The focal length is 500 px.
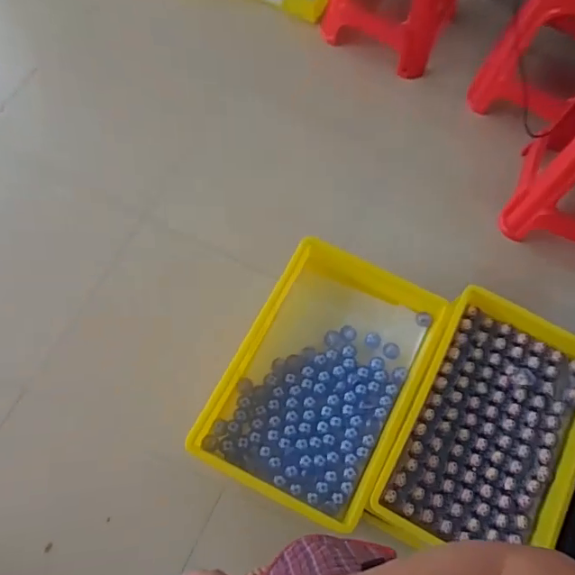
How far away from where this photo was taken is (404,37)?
5.875 feet

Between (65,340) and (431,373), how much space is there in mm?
1116

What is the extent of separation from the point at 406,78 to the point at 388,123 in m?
0.153

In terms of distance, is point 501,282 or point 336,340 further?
point 501,282

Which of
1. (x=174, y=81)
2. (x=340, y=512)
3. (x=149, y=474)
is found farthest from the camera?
(x=174, y=81)

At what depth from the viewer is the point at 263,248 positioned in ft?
6.588

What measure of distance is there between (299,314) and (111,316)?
75.6 centimetres

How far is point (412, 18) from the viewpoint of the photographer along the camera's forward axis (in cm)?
175.1

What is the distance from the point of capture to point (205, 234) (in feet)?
6.331

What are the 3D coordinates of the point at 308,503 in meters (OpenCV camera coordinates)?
(0.048, 0.488, 1.078)

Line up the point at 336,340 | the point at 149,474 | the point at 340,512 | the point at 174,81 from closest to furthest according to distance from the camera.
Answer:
the point at 340,512
the point at 336,340
the point at 149,474
the point at 174,81

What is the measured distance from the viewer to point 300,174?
6.562 feet

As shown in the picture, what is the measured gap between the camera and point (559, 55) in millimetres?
1666

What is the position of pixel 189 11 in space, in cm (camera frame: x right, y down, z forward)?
(-34.6, -97.5, 196.2)

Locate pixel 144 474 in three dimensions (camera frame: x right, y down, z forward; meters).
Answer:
(-0.486, 0.648, 1.683)

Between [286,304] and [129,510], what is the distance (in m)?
0.924

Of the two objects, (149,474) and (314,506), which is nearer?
(314,506)

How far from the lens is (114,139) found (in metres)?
1.764

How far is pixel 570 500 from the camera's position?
1.079 meters

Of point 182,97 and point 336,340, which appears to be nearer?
point 336,340

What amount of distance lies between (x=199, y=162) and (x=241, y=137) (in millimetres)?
184

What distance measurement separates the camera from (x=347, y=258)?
131.9cm

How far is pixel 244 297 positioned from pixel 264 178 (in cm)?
46.0
